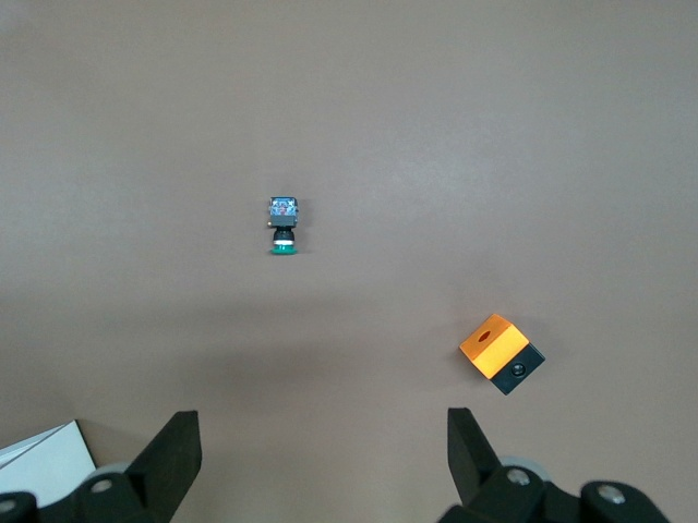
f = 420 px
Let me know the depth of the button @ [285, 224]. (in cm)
~58.1 centimeters
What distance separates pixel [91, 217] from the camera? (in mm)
~615 millimeters
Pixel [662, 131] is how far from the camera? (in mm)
~586 millimeters
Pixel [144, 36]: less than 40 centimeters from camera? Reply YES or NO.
NO
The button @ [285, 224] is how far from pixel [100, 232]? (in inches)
~11.0 inches
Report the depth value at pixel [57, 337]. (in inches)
~24.9 inches
